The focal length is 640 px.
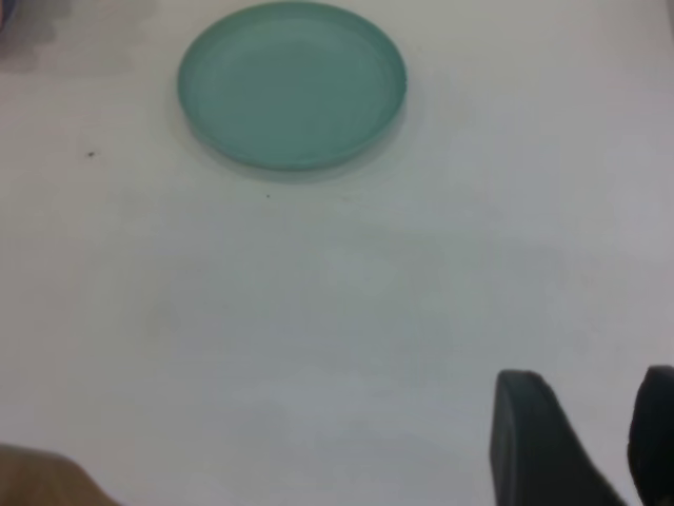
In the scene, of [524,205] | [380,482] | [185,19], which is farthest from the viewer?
[185,19]

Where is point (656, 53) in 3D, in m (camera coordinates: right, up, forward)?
(0.352, 0.223, 0.700)

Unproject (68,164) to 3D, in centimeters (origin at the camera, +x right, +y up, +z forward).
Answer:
(-24.5, 8.7, 60.4)

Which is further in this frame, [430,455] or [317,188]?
[317,188]

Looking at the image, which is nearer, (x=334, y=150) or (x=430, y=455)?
(x=430, y=455)

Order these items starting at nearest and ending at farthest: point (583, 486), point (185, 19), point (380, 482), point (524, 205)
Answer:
point (583, 486)
point (380, 482)
point (524, 205)
point (185, 19)

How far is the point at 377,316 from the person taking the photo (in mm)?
527

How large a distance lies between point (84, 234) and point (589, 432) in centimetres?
44.2

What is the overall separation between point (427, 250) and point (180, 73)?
0.31 metres

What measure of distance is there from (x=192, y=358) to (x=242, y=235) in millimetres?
121

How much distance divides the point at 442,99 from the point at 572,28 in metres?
0.19

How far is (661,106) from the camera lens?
0.66 m

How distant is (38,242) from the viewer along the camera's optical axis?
21.98 inches

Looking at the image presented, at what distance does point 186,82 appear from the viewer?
2.132 ft

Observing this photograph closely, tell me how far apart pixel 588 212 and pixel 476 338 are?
0.562ft

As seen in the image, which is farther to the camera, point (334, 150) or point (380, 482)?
point (334, 150)

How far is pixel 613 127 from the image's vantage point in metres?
0.64

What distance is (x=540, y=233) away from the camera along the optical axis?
22.57 inches

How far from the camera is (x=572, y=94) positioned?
0.66 metres

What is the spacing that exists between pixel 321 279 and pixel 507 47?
0.35 metres

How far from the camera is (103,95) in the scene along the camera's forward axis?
651 millimetres

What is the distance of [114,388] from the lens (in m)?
0.49

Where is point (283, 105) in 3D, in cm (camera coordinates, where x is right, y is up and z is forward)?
(-4.7, 15.2, 64.1)
